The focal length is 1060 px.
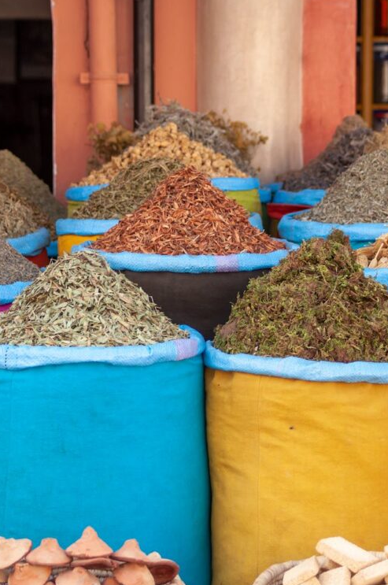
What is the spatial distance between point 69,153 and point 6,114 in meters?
4.50

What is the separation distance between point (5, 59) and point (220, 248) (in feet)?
21.6

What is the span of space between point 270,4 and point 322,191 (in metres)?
1.15

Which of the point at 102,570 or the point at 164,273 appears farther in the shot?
the point at 164,273

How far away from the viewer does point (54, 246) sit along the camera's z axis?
398 cm

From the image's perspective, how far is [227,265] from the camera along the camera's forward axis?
2599 millimetres

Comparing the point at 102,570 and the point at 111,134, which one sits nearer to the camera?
the point at 102,570

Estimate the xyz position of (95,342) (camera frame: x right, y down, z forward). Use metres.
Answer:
(-0.20, 0.10, 2.15)

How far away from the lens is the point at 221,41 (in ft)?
16.1

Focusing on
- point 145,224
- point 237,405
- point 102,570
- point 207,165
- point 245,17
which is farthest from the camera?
point 245,17

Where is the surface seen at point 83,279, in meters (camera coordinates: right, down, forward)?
(-0.24, -0.03, 2.28)

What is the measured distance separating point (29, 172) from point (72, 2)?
2.68ft

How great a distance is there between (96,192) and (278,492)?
5.39ft

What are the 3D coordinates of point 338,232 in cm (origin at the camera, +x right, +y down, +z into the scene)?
(34, -14, 247)

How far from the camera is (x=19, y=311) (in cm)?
229

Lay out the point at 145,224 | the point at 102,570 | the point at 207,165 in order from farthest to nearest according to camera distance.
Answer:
the point at 207,165
the point at 145,224
the point at 102,570

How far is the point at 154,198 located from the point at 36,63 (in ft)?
20.9

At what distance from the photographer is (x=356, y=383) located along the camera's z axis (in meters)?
2.13

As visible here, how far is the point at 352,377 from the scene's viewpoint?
6.93ft

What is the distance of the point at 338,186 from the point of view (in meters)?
3.44

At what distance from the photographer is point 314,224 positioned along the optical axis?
324cm

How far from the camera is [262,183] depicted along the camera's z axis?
5.03 m
